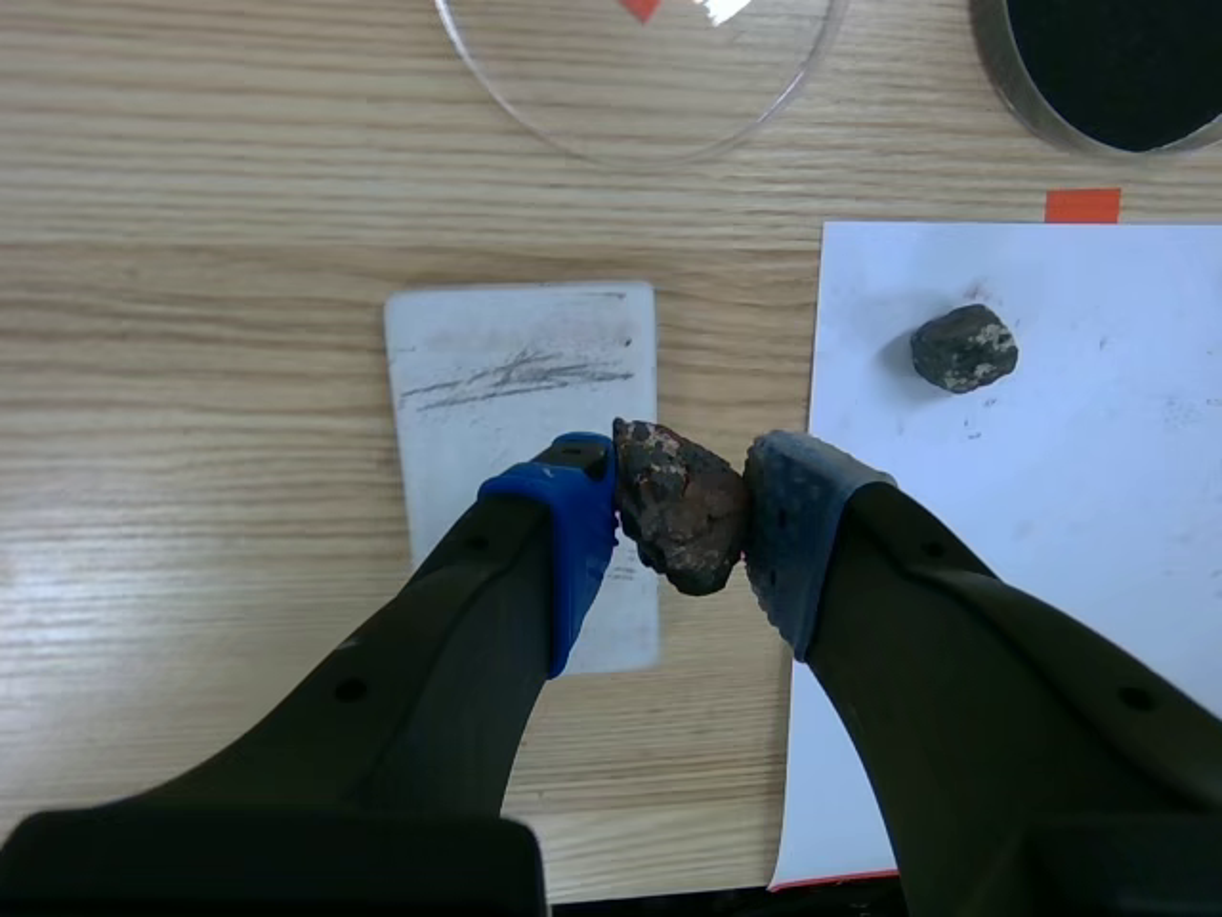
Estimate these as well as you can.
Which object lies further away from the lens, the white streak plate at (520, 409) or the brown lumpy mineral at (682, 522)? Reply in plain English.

Of the white streak plate at (520, 409) and the brown lumpy mineral at (682, 522), the camera is farther from the white streak plate.

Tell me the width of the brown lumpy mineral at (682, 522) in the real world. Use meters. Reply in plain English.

The physical width of the brown lumpy mineral at (682, 522) comes out to 0.023 m.

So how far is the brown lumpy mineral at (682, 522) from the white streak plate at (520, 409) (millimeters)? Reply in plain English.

The vector from the brown lumpy mineral at (682, 522) to the white streak plate at (520, 409) has a length of 62 mm.

